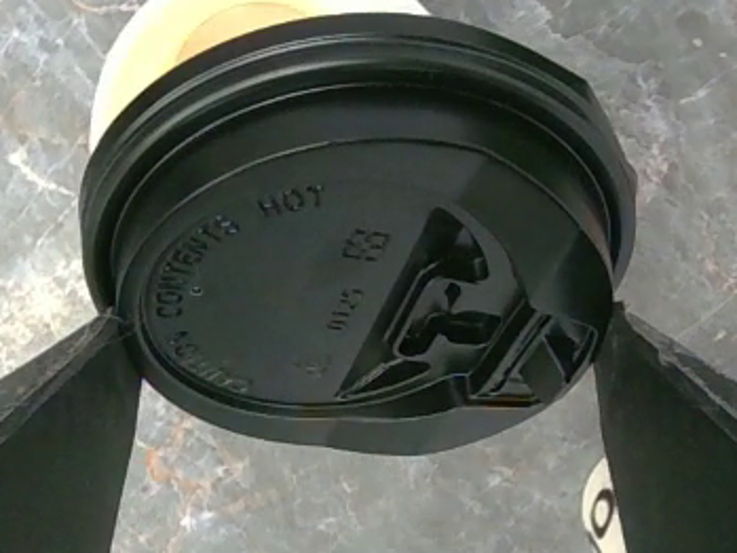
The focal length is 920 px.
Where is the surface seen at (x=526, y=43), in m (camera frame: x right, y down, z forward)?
(0.057, -0.084, 0.325)

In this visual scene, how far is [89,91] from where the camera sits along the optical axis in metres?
0.304

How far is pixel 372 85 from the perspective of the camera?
121 millimetres

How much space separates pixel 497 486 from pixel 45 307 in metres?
0.192

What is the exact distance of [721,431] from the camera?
3.77 inches

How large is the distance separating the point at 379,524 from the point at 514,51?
284 mm

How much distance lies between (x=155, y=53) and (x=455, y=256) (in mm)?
100

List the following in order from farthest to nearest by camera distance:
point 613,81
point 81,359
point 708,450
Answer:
point 613,81
point 81,359
point 708,450

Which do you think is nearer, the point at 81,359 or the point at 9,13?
the point at 81,359

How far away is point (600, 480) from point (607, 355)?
25.6 cm

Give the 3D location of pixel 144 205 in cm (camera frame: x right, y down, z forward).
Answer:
(-3.2, -1.0, 12.9)

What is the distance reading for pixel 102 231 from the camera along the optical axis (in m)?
0.134

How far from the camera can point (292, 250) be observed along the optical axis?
0.133 metres

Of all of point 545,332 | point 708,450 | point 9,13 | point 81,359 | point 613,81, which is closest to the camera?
point 708,450

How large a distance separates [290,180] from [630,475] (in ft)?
0.208

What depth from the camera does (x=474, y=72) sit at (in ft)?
0.396

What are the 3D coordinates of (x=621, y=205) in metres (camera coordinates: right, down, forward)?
(0.039, -0.011, 0.139)

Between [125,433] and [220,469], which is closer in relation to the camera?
[125,433]

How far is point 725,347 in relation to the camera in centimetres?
37.9

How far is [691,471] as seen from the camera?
0.345 ft

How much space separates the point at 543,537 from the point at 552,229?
29.0 centimetres

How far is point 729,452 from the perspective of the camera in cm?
9.3

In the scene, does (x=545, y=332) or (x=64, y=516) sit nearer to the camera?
(x=64, y=516)
